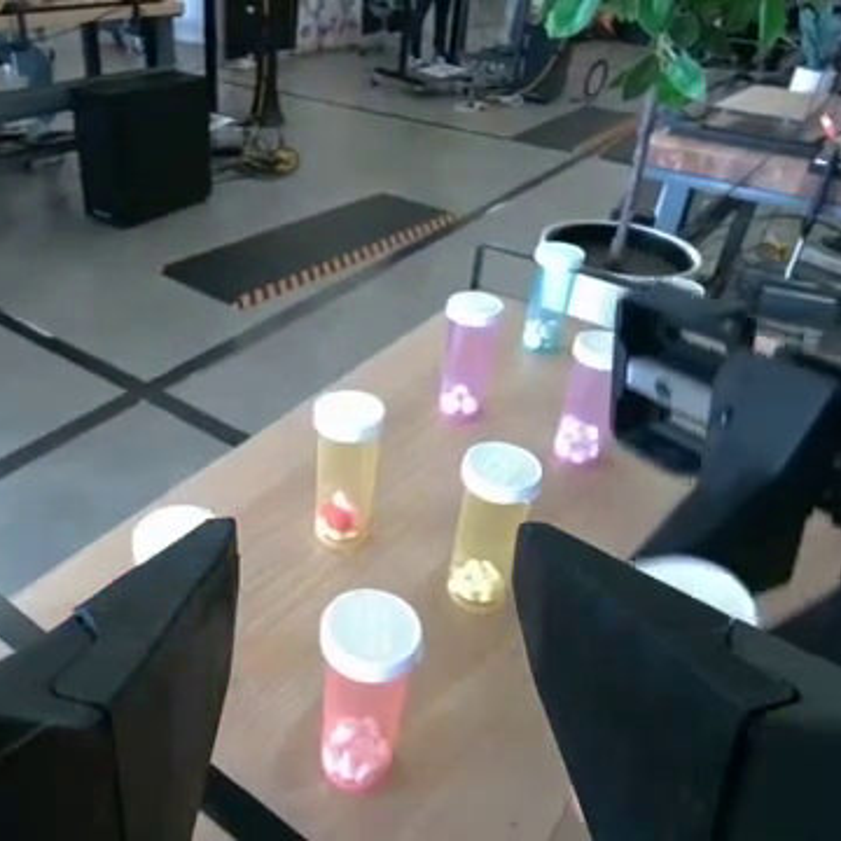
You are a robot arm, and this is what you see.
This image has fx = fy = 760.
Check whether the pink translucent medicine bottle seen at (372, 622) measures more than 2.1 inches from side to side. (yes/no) no
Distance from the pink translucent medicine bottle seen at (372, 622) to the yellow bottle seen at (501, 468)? about 3.3 inches
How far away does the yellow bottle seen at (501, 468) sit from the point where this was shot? about 10.1 inches
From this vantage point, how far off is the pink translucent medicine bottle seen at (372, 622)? about 7.8 inches
